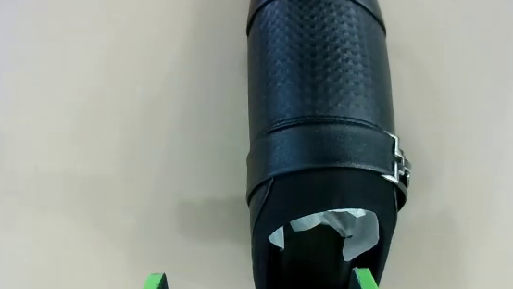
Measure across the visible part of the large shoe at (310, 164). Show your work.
True size ≈ 7.6 cm
Edges: (248, 164), (406, 164)
Apparent size = 406 − 248 = 158 px
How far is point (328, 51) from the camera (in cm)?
14.9
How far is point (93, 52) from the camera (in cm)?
21.0
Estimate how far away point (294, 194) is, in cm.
14.1
